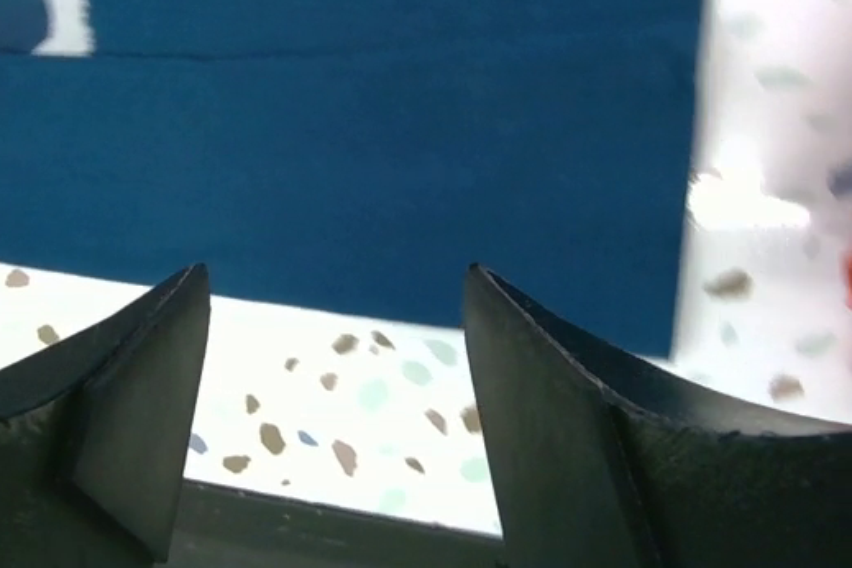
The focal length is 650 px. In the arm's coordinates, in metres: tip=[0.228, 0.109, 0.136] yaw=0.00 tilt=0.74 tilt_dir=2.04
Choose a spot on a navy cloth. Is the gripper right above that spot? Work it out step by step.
Navy cloth: at (398, 25)
Going straight down, the gripper lands at: (453, 181)
Offset right in the picture ≈ -0.024 m
Offset up in the picture ≈ 0.061 m
Picture right, in the arm's axes = (cos(yaw), sin(yaw)) = (cos(0.00), sin(0.00)) = (1.000, 0.000)
Picture up, in the arm's axes = (-sin(yaw), cos(yaw)) = (0.000, 1.000)
Move = offset right × picture right + offset up × picture up = -0.024 × (1.000, 0.000) + 0.061 × (0.000, 1.000) = (-0.024, 0.061) m
Goal = tip + move = (0.228, 0.109) + (-0.024, 0.061) = (0.204, 0.170) m
Length of the move = √((-0.024)² + 0.061²) = 0.066 m
Lined up (within 0.02 m)? 0.066 ≥ 0.02, so no
